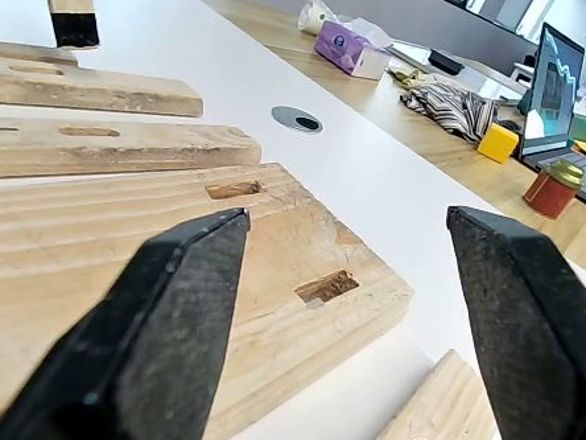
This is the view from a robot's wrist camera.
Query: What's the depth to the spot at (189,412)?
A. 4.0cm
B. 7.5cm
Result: B.
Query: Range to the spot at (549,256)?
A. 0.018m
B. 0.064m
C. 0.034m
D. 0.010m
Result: B.
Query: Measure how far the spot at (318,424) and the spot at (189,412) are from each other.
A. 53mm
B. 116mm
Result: B.
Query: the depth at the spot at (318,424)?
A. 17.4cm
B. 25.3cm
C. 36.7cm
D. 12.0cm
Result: A.
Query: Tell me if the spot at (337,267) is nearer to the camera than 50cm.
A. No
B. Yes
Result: B.
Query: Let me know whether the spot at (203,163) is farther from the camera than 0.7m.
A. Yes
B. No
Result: B.
